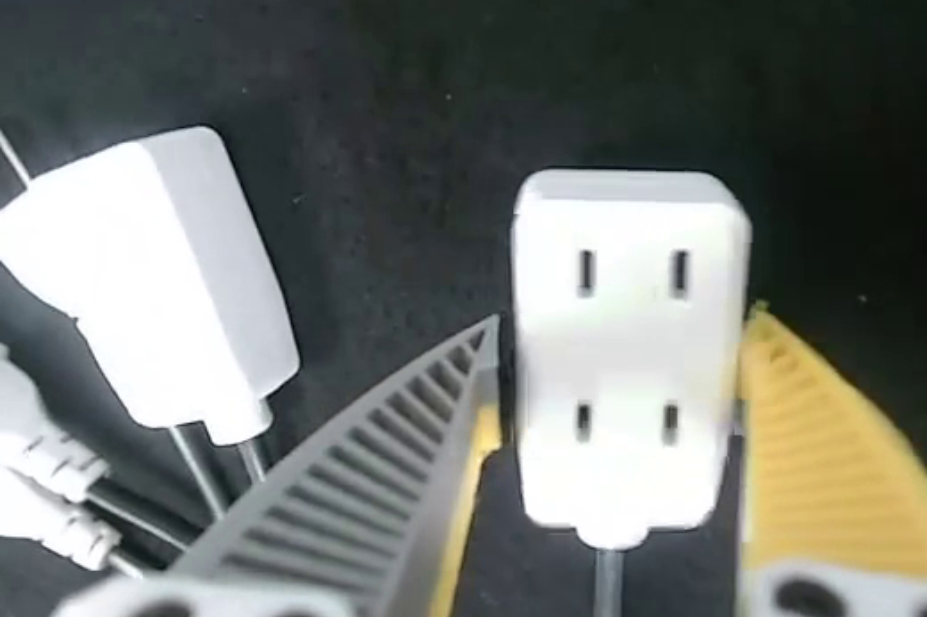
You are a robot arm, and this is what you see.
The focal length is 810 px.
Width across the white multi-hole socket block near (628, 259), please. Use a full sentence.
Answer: Side to side, the width of the white multi-hole socket block near (628, 259) is about 0.031 metres.
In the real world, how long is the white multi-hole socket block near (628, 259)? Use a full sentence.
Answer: In the real world, the longest dimension of the white multi-hole socket block near (628, 259) is about 0.057 metres.
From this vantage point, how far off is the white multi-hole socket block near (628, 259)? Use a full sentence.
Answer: In this image, the depth of the white multi-hole socket block near (628, 259) is roughly 0.111 metres.
